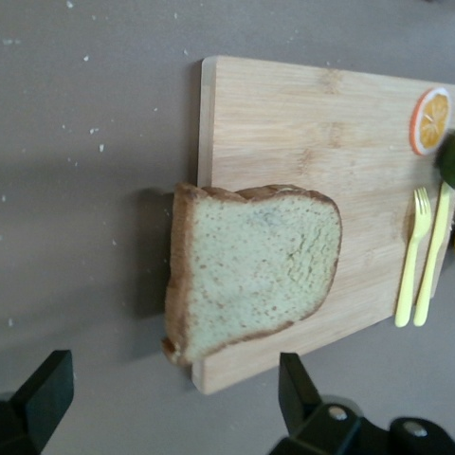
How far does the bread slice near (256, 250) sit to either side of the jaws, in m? Right: 0.046 meters.
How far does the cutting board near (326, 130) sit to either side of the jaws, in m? Right: 0.102 meters.
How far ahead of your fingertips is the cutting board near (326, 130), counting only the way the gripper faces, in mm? About 117 millimeters.
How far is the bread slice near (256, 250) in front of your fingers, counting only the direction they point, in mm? About 81 millimeters.
